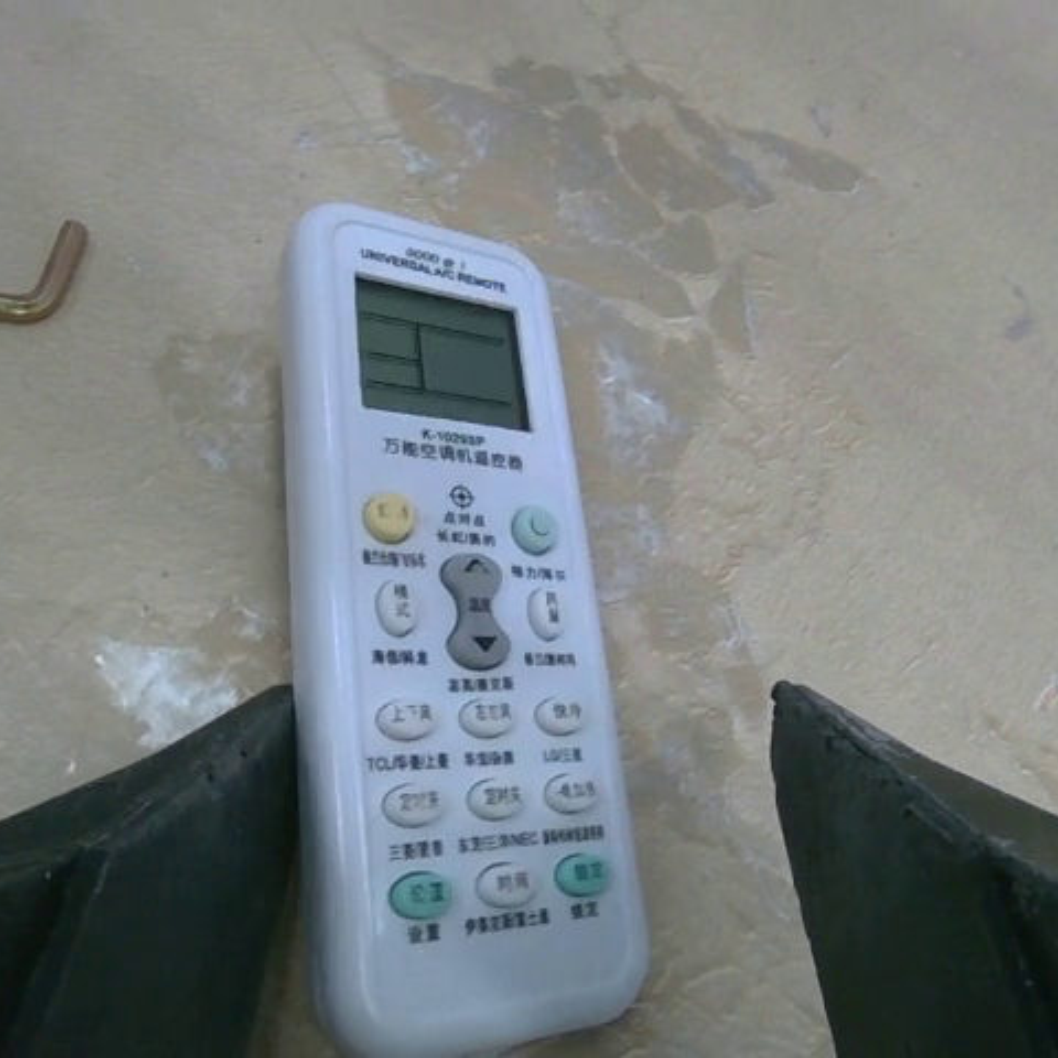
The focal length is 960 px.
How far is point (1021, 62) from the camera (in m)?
0.272
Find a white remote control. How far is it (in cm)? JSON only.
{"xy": [472, 909], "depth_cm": 12.9}
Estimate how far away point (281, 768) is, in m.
0.133
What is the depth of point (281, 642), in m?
0.158
